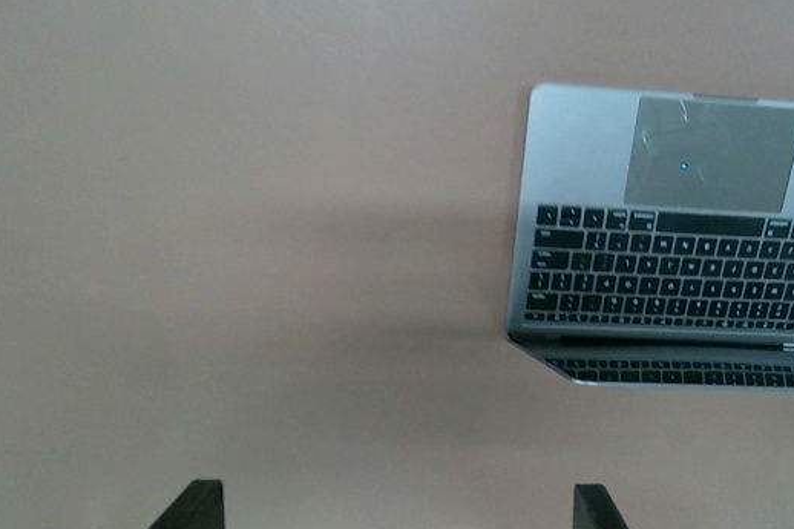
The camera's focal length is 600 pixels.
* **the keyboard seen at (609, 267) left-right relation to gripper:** right
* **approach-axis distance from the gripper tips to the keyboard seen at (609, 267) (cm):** 33
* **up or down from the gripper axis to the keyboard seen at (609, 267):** up
